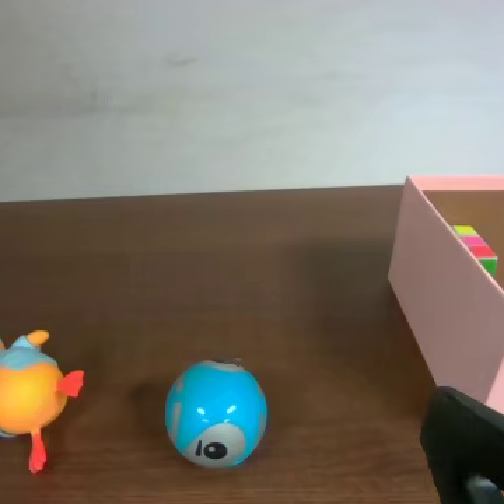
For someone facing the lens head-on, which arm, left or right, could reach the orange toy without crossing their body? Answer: Right.
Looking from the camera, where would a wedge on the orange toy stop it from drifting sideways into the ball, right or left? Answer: Right.
